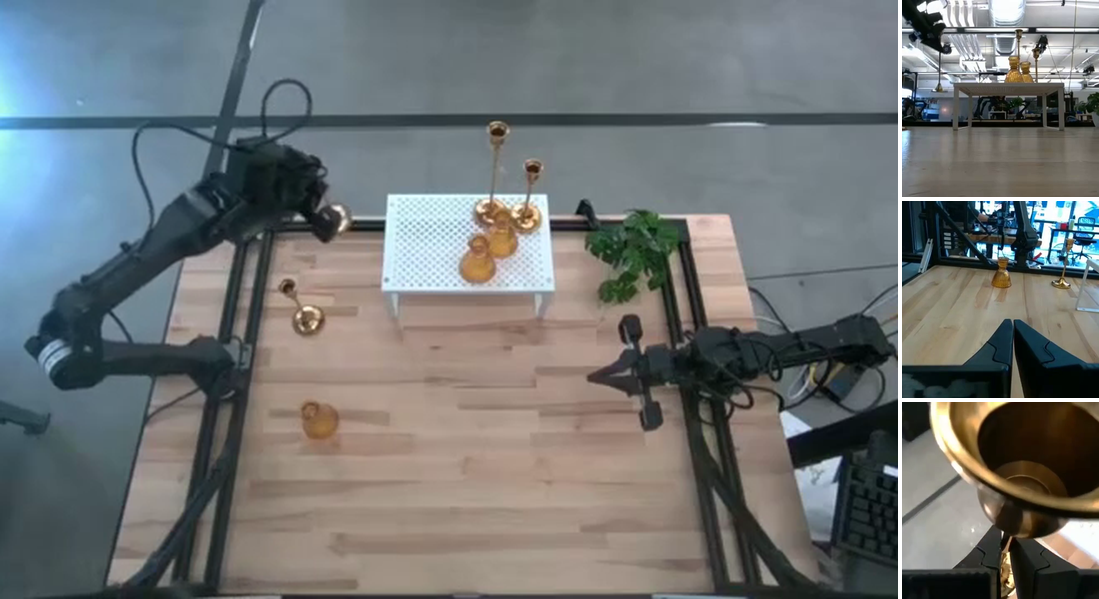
* **the close brass holder at (1042, 462) depth:** 9.3 cm
* **point (1093, 432) depth (from camera):** 8.3 cm
* **more distant: point (964, 491) or point (919, 458):** point (919, 458)
* **nearer of point (1056, 420) and point (916, 435):** point (1056, 420)
* **shallower of point (980, 517) and point (1045, 563):** point (1045, 563)
